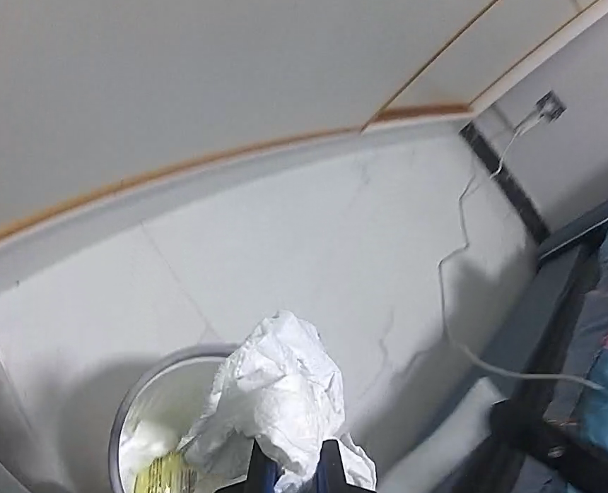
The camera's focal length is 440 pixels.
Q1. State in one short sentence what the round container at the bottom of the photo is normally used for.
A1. It is normally used for holding rubbish.

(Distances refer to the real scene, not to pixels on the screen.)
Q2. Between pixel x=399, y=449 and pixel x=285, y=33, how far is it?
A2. about 25.5 in

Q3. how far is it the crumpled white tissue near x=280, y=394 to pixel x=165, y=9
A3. about 13.3 in

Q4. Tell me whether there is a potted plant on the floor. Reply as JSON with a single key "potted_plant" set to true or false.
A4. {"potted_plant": false}

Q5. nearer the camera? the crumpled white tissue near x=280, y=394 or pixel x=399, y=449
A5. the crumpled white tissue near x=280, y=394

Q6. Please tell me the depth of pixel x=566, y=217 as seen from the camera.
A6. about 52.4 in

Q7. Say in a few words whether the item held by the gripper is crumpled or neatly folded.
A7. Crumpled

